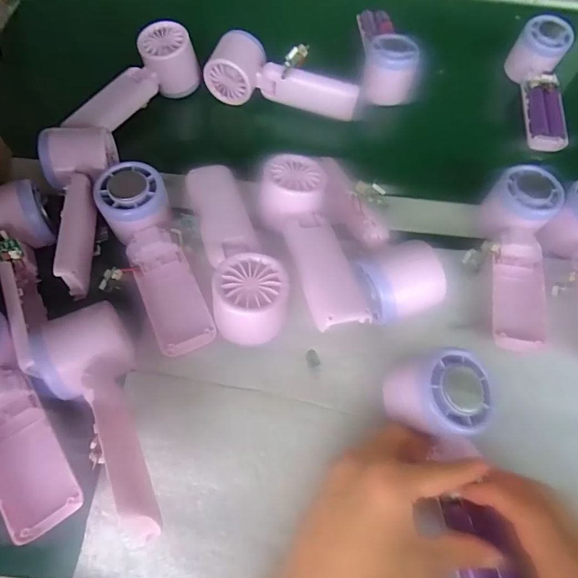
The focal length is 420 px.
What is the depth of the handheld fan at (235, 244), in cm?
33.5
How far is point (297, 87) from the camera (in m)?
0.427
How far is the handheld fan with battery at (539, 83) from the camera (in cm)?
48.5
